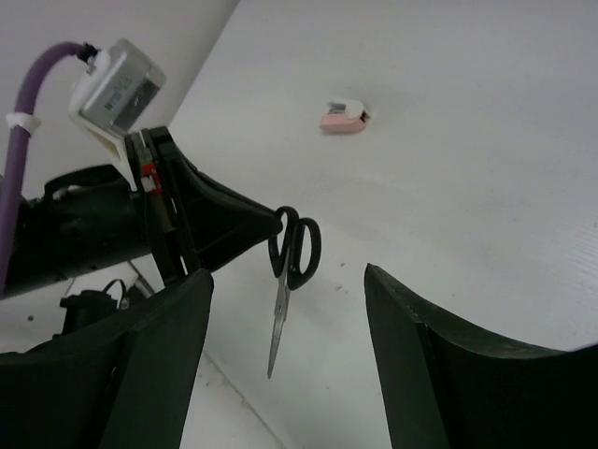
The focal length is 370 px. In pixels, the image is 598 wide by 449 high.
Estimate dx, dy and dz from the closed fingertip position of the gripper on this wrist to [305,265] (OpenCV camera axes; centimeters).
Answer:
(1.1, 2.9, 31.6)

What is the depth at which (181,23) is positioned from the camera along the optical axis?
74.0 cm

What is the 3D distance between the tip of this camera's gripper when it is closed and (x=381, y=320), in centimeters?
4.5

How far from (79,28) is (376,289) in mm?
752

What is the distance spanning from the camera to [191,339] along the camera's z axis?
120 mm

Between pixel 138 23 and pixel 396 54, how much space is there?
0.51 meters

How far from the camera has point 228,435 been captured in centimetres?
45.0

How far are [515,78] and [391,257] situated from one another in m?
0.23

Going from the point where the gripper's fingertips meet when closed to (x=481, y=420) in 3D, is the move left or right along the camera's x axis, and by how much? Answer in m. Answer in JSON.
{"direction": "right", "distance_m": 0.034}

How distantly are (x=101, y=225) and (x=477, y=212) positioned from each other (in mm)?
330

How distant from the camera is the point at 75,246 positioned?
22.3 centimetres

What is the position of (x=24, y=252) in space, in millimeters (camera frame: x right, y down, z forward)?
(-161, 15, 213)

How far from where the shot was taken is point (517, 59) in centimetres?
38.9

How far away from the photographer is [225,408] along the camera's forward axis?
465 mm

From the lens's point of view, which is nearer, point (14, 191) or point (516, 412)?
point (516, 412)

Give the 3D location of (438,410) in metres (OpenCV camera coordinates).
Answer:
(0.026, 0.035, 0.070)

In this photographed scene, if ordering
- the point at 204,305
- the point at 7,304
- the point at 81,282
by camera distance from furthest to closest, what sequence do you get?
the point at 81,282
the point at 7,304
the point at 204,305

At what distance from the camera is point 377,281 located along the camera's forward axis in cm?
12.6

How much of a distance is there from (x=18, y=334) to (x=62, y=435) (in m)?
0.48

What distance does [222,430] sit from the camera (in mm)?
457

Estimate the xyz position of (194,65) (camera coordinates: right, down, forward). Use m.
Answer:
(-0.227, -0.345, 0.787)

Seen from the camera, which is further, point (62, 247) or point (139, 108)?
point (62, 247)

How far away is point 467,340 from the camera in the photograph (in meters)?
0.07

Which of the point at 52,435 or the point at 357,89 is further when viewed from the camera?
the point at 357,89

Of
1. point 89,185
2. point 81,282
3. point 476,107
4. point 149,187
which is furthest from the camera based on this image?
point 81,282

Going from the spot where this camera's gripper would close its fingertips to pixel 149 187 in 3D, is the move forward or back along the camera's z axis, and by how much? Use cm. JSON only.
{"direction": "forward", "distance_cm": 6.8}

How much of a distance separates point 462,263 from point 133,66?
32.0 cm
